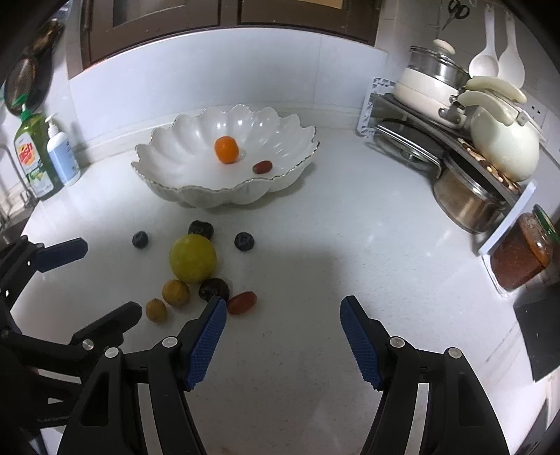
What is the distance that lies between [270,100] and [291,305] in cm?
44.1

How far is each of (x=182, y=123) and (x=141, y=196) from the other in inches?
6.40

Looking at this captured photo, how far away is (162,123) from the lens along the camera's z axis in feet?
1.25

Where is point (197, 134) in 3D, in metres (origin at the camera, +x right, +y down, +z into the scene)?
(-0.165, -0.205, 0.358)

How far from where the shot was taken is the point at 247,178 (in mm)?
310

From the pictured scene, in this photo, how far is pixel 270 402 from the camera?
0.471ft

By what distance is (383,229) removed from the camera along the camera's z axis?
277mm

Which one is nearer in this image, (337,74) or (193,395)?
(193,395)

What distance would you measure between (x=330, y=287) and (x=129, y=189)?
355 mm

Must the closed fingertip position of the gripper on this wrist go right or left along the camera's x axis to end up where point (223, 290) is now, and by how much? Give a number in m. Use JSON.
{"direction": "left", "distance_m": 0.055}

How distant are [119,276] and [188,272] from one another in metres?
0.11

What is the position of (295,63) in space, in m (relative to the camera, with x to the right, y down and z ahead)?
(0.026, -0.387, 0.352)

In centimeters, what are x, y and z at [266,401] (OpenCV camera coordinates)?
(-1.4, 13.4, 14.4)

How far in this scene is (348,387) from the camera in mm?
154

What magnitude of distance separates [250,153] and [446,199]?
0.37 m

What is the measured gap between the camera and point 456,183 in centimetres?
27.6

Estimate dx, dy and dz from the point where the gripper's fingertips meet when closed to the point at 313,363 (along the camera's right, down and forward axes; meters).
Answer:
(0.026, 0.072, 0.039)

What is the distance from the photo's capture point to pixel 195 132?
13.98 inches

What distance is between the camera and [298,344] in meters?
0.18

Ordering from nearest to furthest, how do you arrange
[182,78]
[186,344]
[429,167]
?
[186,344] → [182,78] → [429,167]

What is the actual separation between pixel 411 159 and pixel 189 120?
505mm

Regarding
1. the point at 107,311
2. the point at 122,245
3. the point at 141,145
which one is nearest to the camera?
the point at 107,311

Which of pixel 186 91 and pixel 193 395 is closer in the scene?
pixel 193 395

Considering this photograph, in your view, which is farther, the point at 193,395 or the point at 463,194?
the point at 463,194

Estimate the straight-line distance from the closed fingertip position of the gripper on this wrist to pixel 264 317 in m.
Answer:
0.07

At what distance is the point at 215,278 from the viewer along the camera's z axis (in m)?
0.19

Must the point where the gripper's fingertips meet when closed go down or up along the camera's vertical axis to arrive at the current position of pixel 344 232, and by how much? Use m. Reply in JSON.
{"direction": "up", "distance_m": 0.047}
